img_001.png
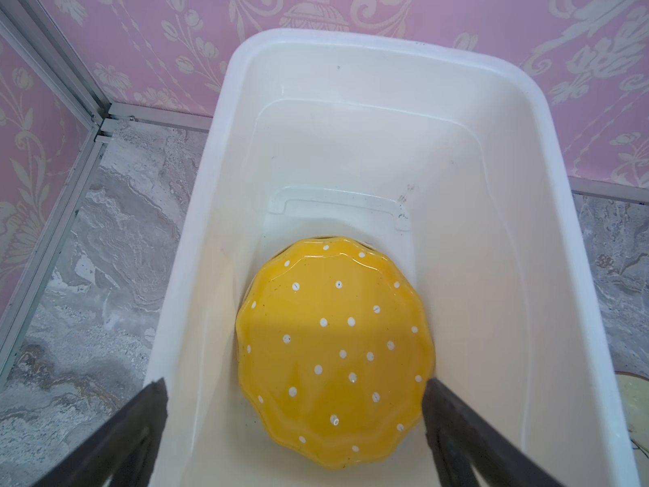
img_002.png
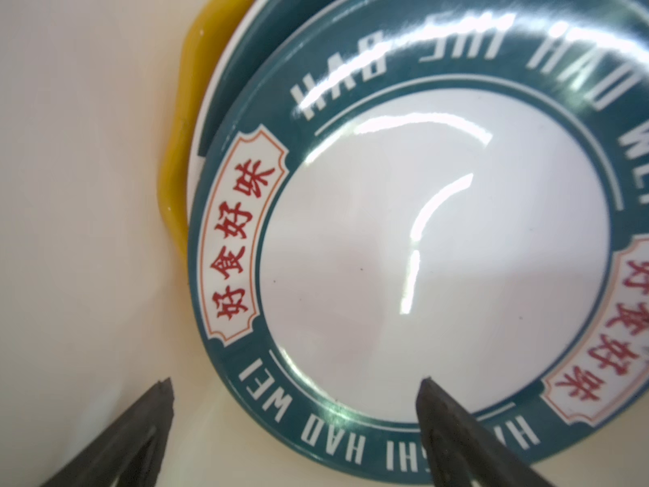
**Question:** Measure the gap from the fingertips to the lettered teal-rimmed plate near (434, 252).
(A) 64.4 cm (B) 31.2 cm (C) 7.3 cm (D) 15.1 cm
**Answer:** C

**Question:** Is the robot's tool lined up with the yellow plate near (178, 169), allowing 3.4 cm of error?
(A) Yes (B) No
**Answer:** B

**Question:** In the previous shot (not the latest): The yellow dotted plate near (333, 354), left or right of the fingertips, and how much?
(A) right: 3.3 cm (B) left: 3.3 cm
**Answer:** A

